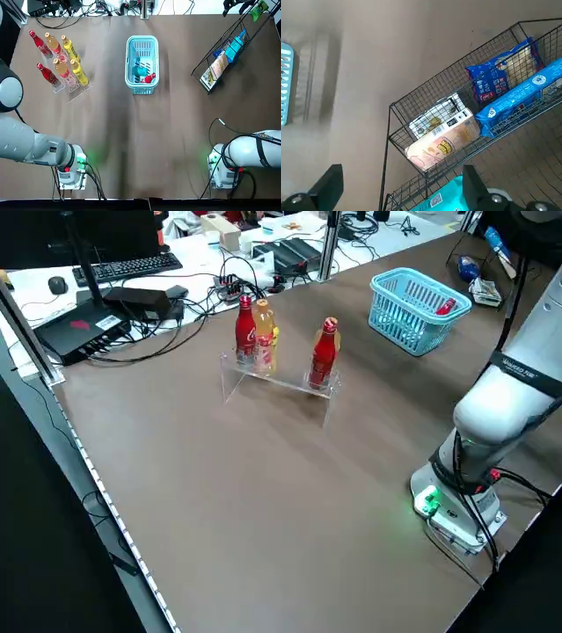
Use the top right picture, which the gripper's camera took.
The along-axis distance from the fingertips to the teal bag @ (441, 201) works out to 6.6 centimeters.
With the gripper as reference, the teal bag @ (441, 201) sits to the right.
